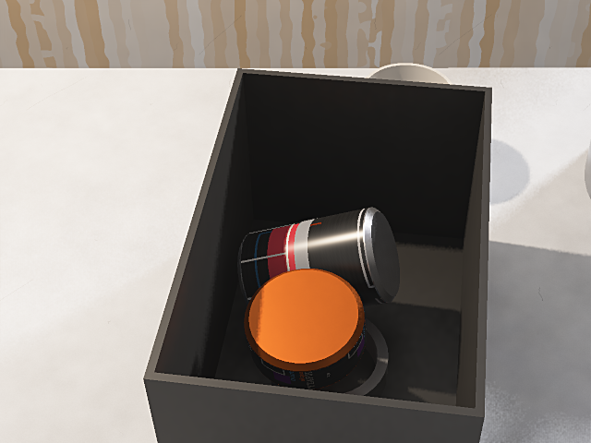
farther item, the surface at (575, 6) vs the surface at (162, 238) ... the surface at (575, 6)
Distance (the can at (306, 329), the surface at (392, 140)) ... 203 millimetres
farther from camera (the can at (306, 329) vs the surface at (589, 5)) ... the surface at (589, 5)
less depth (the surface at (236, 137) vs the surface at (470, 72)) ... the surface at (236, 137)
